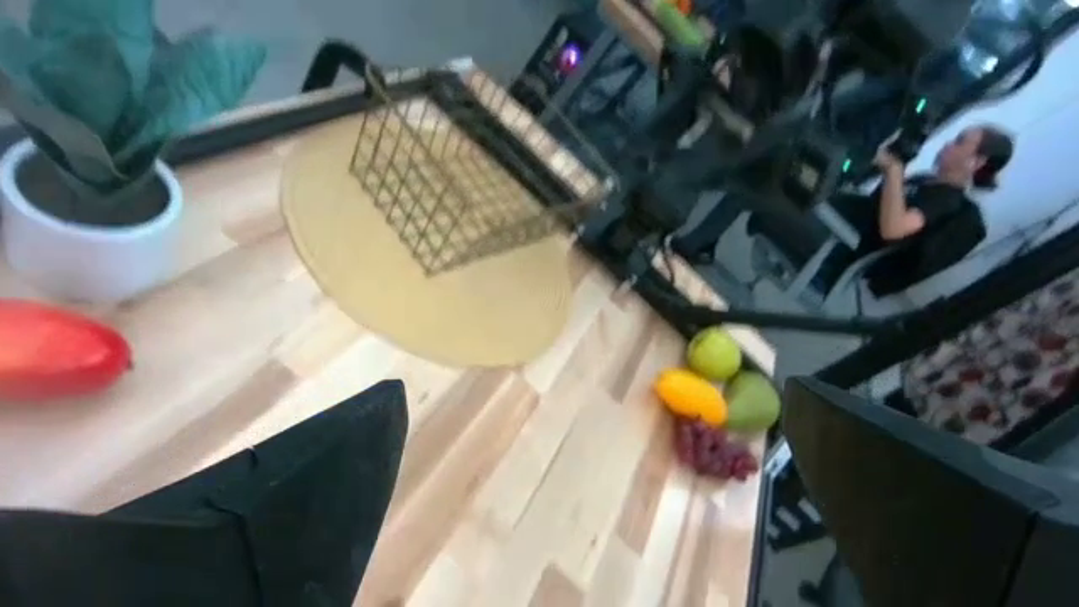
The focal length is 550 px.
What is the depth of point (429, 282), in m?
0.600
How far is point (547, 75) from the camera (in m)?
3.029
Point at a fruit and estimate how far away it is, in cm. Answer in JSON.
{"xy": [713, 353], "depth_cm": 76.5}
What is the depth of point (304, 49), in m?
2.219
